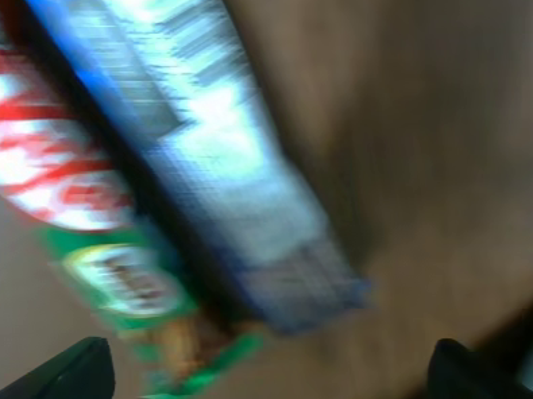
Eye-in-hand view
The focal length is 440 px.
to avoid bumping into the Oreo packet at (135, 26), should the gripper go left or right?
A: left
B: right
B
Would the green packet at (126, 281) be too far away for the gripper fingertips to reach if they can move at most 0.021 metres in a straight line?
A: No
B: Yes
B
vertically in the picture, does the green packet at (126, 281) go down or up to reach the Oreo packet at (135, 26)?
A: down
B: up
B
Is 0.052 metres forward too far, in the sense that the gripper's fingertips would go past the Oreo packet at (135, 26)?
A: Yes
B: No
A
